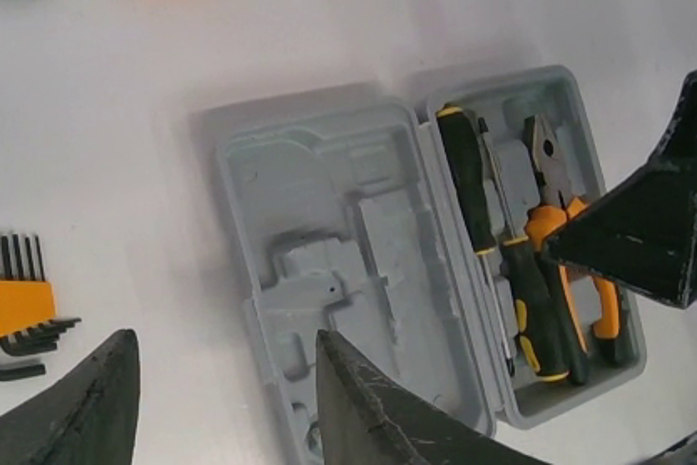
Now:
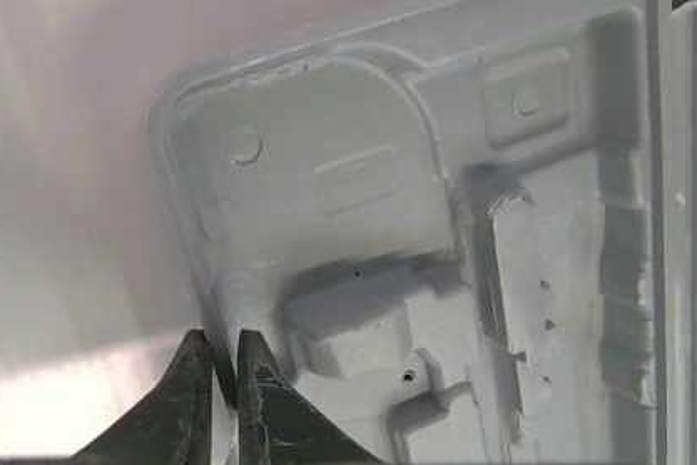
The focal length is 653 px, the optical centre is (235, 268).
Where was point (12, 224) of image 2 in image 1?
[90, 254]
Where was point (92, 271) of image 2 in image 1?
[127, 277]
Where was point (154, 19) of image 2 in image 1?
[148, 163]
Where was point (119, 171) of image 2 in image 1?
[137, 228]
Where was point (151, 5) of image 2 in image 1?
[146, 158]
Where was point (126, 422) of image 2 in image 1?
on the gripper
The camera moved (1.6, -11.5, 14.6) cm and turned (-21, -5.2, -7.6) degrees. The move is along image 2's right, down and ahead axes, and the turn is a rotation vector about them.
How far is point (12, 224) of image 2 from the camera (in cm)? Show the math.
Same point in image 1: (90, 254)
Lens distortion: small
With the camera's turn undone = (90, 254) rotated by (21, 5.2, 7.6) degrees = (162, -13)
Disparity in y = -13 - 224 = -237 px
Pixels from centre = -13 - 268 = -281 px
Depth = (focal length * move down - pixels from centre * move ahead) / disparity = (653 * (-11.5) - (-281) * 14.6) / (-237) = (-7509.5 - (-4102.6)) / (-237) = -3406.9 / (-237) = 14.4 cm
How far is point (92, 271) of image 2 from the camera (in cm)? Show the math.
Same point in image 1: (127, 277)
Lens distortion: small
With the camera's turn undone = (127, 277) rotated by (21, 5.2, 7.6) degrees = (199, 18)
Disparity in y = 18 - 271 = -253 px
Pixels from centre = 18 - 268 = -250 px
Depth = (focal length * move down - pixels from centre * move ahead) / disparity = (653 * (-11.5) - (-250) * 14.6) / (-253) = (-7509.5 - (-3650)) / (-253) = -3859.5 / (-253) = 15.3 cm
